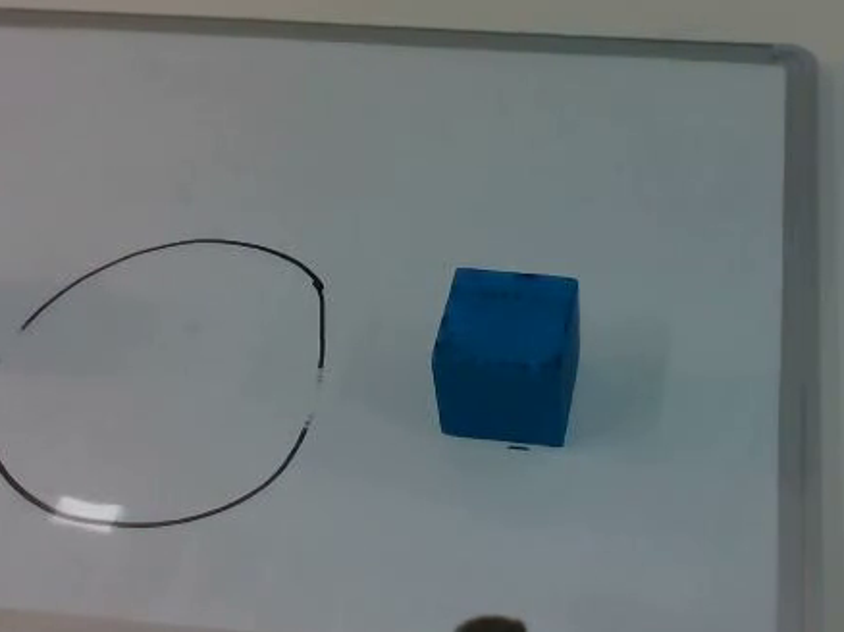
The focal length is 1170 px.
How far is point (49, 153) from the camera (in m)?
0.610
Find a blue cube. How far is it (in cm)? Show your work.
Position in the image: (505, 361)
Edges: (497, 440), (513, 273)
Span in pixels = sqrt((513 - 497)^2 + (440 - 273)^2) = 168 px
Actual span: about 6.8 cm
Depth = focal length * actual span / span in pixels = 1170 * 6.8 / 168 = 47.4 cm
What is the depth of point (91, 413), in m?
0.498
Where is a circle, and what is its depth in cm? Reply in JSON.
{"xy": [149, 399], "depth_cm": 50.2}
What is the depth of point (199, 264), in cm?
55.4
